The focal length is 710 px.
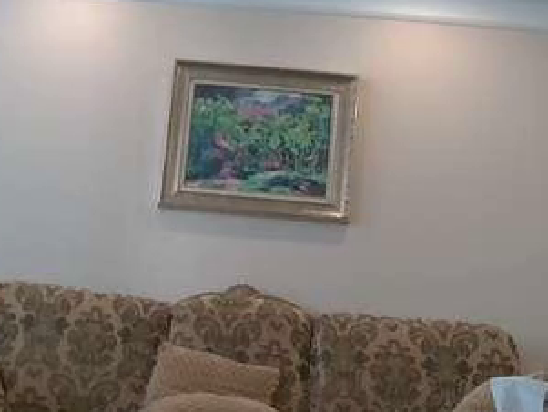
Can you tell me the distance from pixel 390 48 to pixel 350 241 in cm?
89.5

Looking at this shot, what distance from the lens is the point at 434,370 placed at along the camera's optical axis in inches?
100.40

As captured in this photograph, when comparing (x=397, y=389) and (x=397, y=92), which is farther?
(x=397, y=92)

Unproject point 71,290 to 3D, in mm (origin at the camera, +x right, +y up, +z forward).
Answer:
(-763, -320, 2626)

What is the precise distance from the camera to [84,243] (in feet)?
9.668

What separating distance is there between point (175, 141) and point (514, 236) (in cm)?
148.7

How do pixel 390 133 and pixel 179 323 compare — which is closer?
pixel 179 323

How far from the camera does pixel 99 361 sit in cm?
249.1

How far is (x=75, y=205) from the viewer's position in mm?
2990

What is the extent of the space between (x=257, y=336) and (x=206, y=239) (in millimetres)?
563

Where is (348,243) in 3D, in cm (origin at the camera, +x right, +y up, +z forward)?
(30.7, -16.3, 302.0)

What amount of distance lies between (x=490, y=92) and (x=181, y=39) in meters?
1.373

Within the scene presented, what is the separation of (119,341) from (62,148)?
0.965 m

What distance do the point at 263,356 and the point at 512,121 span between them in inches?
60.80

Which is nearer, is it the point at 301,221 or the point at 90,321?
the point at 90,321

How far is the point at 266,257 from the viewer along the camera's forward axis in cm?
298.1

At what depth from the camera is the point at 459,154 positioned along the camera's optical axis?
3158mm

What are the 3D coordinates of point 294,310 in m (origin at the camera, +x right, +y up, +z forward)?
(0.073, -0.401, 2.695)

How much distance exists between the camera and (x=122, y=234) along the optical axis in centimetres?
296.8

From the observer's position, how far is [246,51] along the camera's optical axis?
323.0 cm

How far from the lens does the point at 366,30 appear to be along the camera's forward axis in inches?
129.60
